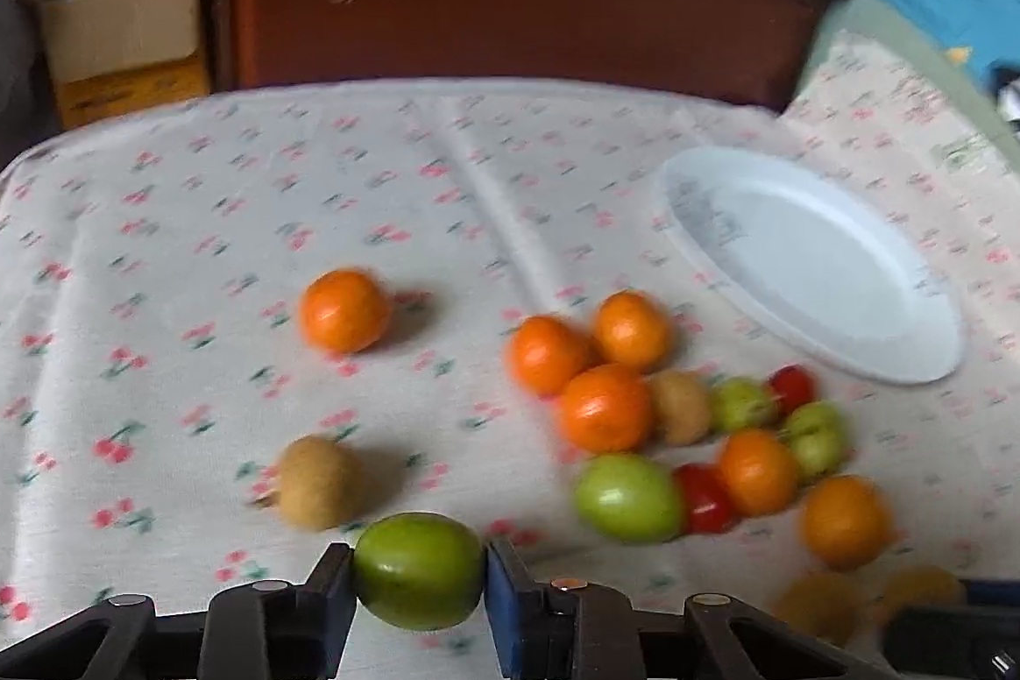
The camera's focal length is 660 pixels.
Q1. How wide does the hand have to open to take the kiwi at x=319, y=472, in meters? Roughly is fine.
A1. 0.02 m

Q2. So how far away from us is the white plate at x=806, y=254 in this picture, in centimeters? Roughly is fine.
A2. 32 cm

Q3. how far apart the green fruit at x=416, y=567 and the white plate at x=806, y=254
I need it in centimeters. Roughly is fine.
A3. 31 cm

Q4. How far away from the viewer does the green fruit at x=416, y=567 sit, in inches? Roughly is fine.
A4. 5 in

